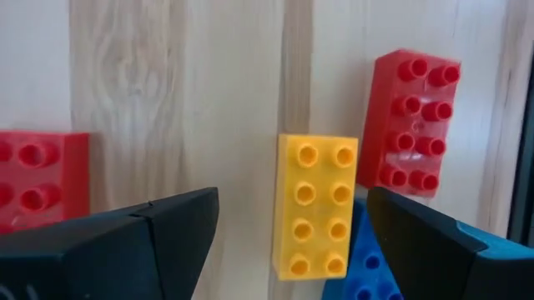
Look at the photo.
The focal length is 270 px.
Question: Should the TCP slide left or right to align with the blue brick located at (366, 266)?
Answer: Right, as far as I can tell.

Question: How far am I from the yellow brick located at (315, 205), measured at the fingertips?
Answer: The fingertips are 0.4 in from the yellow brick located at (315, 205).

